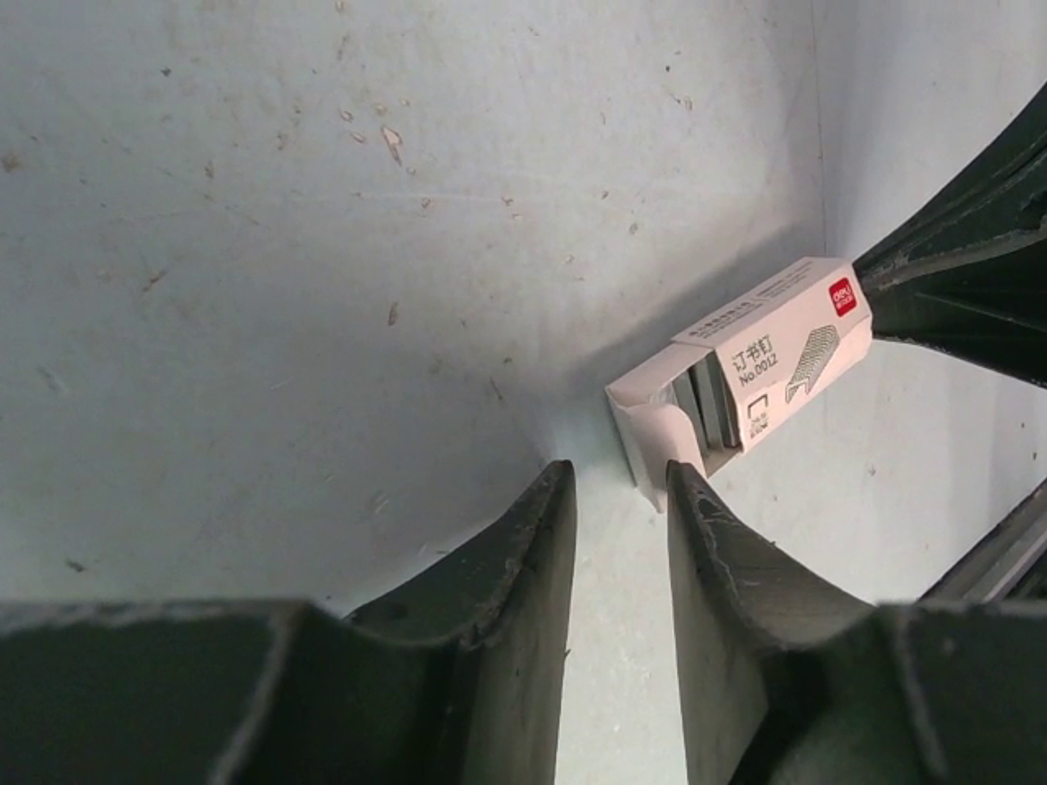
Q: Any idea how wide the small white box is? A rough figure will do.
A: 3 centimeters
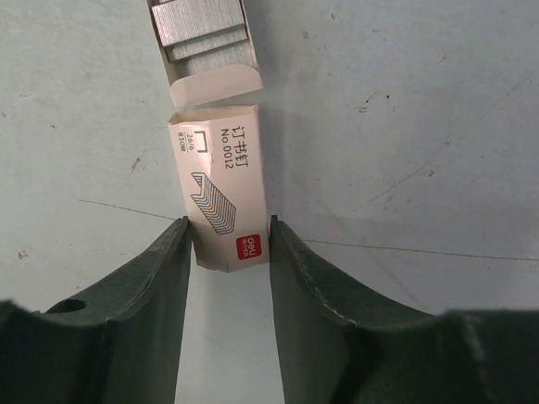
Q: Any idea how wide the small cardboard box at (214, 134) is? A rough figure will do.
A: 3 centimeters
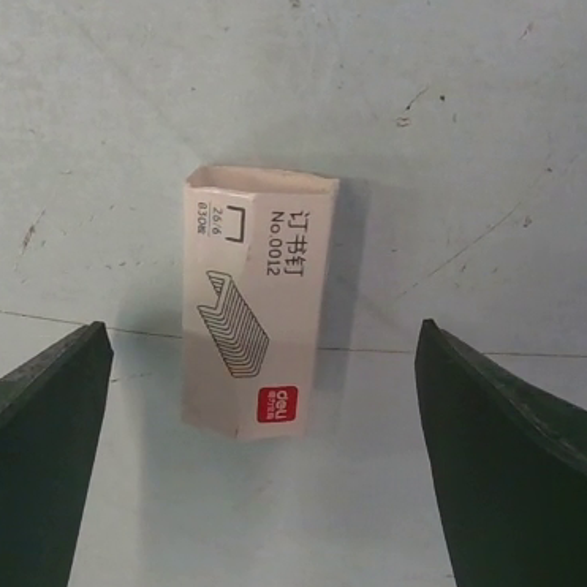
Q: Any idea how wide the small box is? A rough figure will do.
A: 3 centimeters
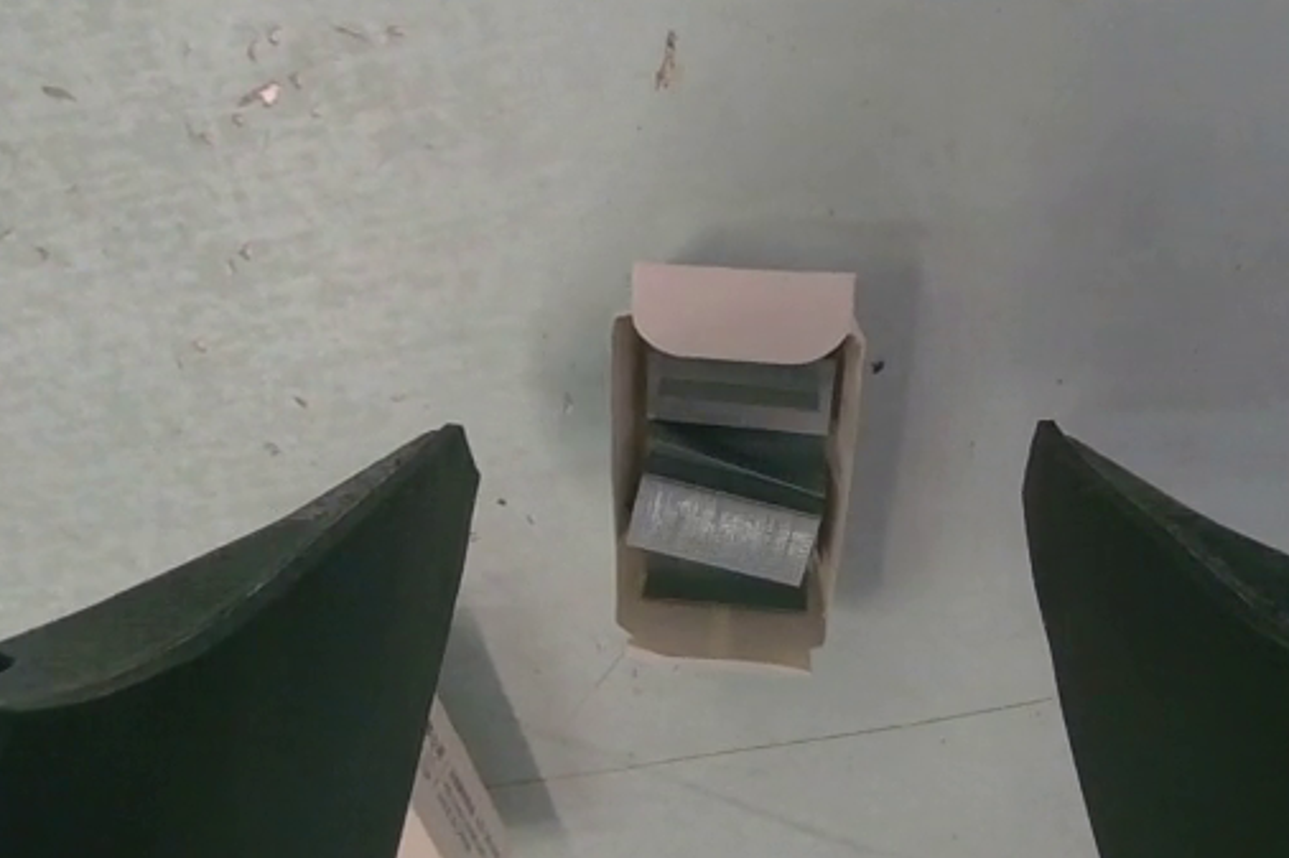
Q: Any idea how wide the box at (773, 316) is? A rough figure will do.
A: 3 centimeters
